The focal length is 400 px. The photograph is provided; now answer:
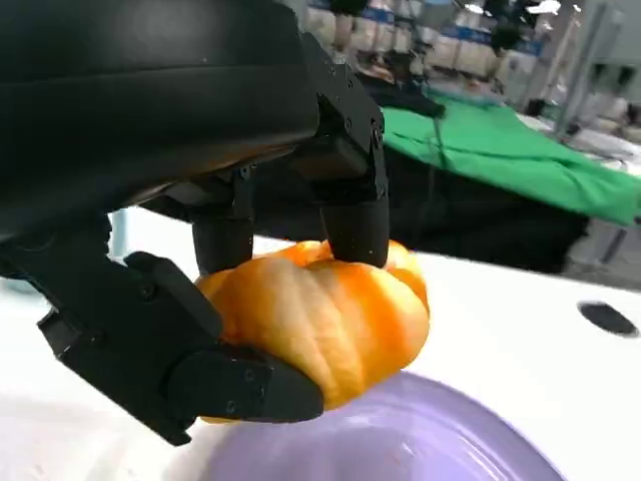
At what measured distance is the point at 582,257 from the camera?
670 millimetres

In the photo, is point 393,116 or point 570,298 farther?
point 393,116

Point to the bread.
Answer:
(332, 320)

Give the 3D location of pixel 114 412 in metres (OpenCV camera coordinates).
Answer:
(-0.125, 0.101, 0.232)

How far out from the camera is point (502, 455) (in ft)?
0.78

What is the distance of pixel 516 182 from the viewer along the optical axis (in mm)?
615

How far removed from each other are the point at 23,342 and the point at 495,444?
0.32 m

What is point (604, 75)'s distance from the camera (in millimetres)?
1041

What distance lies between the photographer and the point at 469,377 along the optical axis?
31.3cm

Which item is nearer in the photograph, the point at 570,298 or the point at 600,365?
the point at 600,365

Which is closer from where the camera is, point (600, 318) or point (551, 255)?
point (600, 318)

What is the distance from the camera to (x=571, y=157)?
26.43 inches

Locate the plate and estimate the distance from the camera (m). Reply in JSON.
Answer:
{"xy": [401, 446], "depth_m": 0.237}

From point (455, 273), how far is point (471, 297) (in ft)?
0.16

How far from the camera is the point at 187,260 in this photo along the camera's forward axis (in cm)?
39.1

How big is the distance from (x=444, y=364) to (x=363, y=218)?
22.7 cm

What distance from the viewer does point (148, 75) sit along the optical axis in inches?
2.38

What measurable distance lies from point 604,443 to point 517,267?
0.43 metres

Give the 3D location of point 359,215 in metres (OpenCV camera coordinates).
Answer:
(0.012, -0.009, 0.140)
